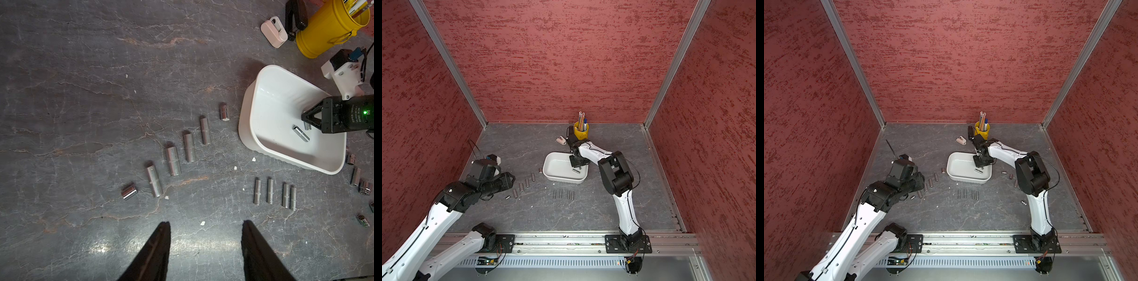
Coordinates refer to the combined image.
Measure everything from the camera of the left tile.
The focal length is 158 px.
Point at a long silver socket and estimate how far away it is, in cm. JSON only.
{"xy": [301, 132], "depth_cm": 38.2}
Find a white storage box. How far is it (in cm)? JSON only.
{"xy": [269, 102], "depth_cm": 37.1}
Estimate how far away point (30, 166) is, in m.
0.220
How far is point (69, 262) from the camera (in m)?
0.219
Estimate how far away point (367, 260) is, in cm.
41.1
